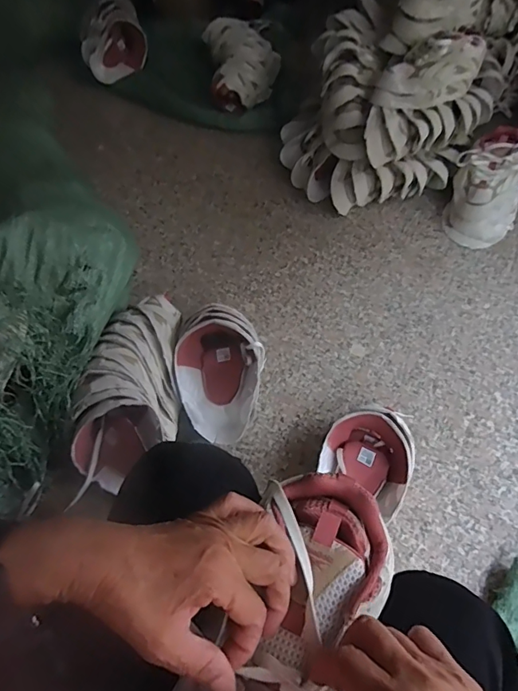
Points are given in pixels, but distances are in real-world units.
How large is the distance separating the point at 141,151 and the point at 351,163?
2.076 feet

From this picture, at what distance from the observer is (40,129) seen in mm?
1021

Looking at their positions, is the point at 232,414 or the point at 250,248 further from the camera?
the point at 250,248

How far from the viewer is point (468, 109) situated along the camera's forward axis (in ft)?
3.497

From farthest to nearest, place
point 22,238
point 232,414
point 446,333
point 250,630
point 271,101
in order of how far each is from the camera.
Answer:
1. point 271,101
2. point 446,333
3. point 232,414
4. point 22,238
5. point 250,630

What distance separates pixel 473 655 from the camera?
1.076ft

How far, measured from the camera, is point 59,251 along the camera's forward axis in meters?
0.748

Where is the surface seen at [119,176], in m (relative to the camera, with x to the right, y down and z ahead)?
(-0.394, -0.478, 1.294)

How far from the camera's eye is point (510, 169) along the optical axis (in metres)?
1.087

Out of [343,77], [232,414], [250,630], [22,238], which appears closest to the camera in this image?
[250,630]

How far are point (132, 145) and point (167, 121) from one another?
0.148 meters

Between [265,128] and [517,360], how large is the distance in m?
1.014

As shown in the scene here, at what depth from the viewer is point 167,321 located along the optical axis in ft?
2.847

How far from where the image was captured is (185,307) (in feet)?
3.341

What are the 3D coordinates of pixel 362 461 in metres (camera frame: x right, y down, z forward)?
(0.177, 0.198, 0.782)

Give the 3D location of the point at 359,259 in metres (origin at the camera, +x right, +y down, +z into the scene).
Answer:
(0.244, -0.209, 1.112)

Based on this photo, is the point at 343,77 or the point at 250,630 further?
the point at 343,77

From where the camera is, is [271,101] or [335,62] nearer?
[335,62]

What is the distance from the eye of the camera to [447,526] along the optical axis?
77.6 cm

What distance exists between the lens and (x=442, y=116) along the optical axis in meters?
1.049

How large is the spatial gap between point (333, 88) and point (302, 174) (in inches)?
8.36

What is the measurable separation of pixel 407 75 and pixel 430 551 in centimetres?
98.1

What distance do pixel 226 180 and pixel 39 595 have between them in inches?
46.42
